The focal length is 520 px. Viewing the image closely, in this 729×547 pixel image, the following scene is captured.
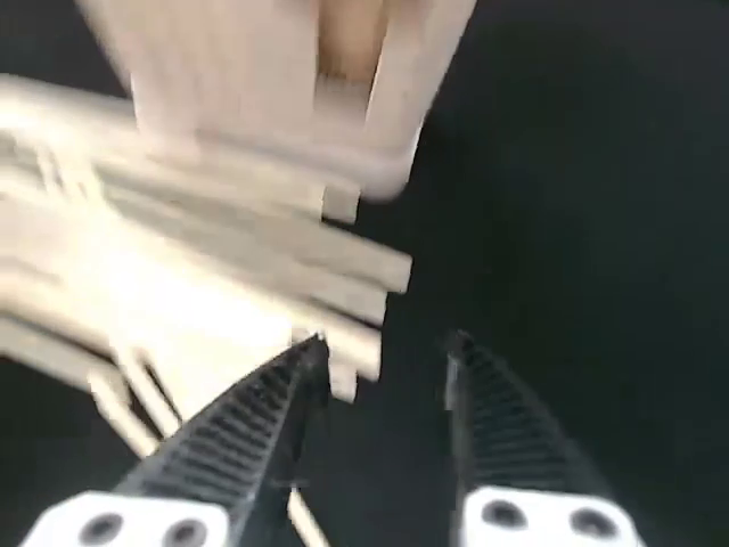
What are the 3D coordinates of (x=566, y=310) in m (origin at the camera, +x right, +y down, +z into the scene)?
(0.101, 0.021, 0.250)

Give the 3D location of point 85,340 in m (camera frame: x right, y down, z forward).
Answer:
(-0.116, 0.031, 0.221)

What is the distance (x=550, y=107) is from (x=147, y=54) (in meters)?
0.20

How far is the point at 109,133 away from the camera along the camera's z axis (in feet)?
0.81

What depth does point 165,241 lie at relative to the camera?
0.23 meters

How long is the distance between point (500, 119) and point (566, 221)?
6.5 centimetres

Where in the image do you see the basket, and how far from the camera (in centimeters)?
(275, 80), 21.4 centimeters

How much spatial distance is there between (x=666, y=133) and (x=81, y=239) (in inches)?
12.03

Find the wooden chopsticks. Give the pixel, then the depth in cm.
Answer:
[195,262], 23.5 cm

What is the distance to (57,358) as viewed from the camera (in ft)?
0.71

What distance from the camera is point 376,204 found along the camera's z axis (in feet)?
0.84

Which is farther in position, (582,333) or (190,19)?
(582,333)

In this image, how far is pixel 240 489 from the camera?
0.09 m

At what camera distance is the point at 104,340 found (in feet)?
0.73

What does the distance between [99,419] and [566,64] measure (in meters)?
0.30

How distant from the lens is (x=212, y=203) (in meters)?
0.24

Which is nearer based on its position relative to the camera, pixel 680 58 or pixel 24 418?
pixel 24 418

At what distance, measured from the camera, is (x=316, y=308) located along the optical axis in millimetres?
236
